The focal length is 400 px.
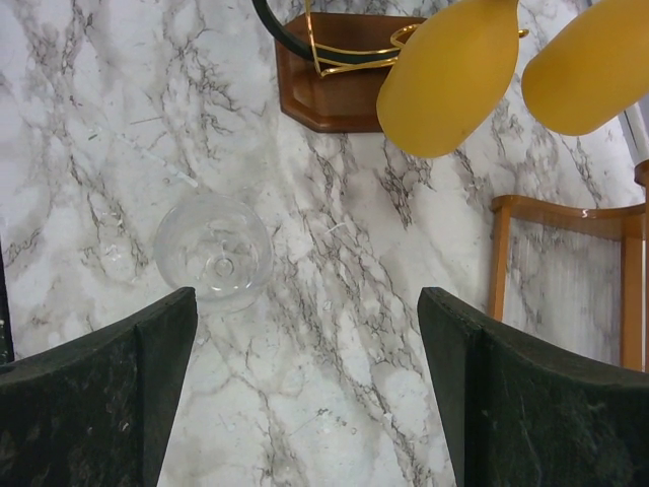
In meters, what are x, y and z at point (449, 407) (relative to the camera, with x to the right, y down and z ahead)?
(0.036, 0.048, 0.117)

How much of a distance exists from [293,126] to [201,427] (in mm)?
305

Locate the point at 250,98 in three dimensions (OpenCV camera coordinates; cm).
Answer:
(-7.9, -15.3, 41.5)

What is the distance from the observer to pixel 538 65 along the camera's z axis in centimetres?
30.7

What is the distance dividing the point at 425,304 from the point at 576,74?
0.25m

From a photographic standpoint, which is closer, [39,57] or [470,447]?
[470,447]

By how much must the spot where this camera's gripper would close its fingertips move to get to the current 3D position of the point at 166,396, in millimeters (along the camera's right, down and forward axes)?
(-41, 27, -30)

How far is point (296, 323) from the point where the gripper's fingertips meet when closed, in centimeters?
24.4

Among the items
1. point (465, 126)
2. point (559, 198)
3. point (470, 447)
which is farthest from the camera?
point (559, 198)

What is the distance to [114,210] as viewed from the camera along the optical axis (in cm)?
37.0

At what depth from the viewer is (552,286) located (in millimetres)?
447

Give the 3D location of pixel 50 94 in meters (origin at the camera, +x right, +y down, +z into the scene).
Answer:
(-0.264, -0.143, 0.376)

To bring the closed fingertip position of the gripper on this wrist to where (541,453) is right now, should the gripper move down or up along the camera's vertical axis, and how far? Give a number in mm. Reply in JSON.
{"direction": "down", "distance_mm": 19}

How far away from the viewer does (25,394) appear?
0.06 metres

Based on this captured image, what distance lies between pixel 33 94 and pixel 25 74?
0.071 ft

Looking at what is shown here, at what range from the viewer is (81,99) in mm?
381

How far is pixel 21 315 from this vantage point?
13.43 inches

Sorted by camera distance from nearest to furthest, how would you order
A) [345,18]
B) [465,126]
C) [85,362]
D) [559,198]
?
[85,362] < [465,126] < [345,18] < [559,198]

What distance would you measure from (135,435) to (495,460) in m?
0.09

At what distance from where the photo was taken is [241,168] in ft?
1.31

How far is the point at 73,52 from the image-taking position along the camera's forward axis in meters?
0.39

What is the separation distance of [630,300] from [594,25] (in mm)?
328

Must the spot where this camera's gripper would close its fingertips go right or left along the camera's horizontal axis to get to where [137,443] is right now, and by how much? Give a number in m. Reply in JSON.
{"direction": "left", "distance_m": 0.041}

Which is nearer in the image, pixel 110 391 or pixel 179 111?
pixel 110 391

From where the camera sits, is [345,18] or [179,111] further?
[345,18]

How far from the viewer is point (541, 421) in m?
0.07

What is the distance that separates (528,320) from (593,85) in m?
0.25
